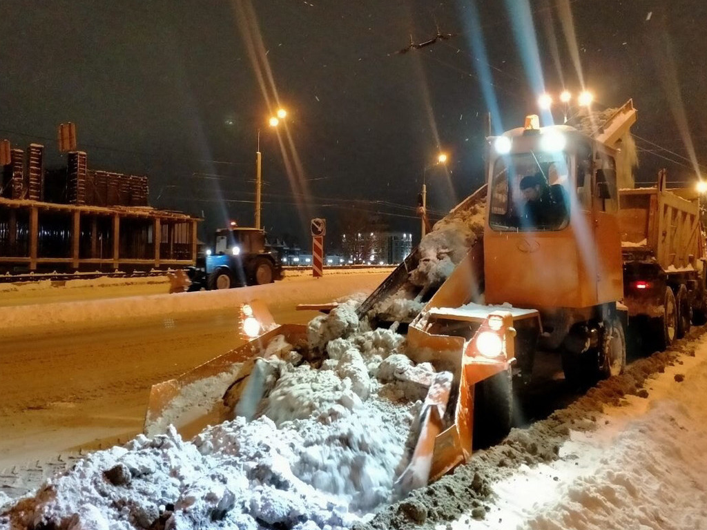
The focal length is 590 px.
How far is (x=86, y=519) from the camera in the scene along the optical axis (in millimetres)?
2836

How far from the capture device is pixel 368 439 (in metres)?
4.03

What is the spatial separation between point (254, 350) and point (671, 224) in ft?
27.8

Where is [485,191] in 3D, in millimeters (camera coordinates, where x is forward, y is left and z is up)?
(7568, -1717, 954)

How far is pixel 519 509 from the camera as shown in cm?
366

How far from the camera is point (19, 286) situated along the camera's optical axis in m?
19.8

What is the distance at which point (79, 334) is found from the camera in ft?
38.6

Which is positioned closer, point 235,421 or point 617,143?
point 235,421

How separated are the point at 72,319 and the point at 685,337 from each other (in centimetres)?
1301

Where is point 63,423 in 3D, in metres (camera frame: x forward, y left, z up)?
(6.27, 3.07, -1.68)

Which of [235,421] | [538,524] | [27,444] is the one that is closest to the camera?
[538,524]

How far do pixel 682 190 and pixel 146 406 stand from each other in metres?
11.5

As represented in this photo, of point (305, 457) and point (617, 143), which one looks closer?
point (305, 457)

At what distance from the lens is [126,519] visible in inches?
117

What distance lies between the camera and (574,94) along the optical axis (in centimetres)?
1319

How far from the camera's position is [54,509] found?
290 centimetres

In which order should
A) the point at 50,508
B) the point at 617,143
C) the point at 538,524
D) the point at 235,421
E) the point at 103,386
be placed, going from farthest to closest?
the point at 617,143 > the point at 103,386 > the point at 235,421 > the point at 538,524 > the point at 50,508

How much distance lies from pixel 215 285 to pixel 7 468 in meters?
14.9

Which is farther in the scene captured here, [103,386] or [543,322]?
[103,386]

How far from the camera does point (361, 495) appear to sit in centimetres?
378

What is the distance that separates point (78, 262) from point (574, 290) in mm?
25509

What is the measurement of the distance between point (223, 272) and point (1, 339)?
9.22m

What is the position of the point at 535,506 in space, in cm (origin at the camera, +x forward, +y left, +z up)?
(365, -114, -151)
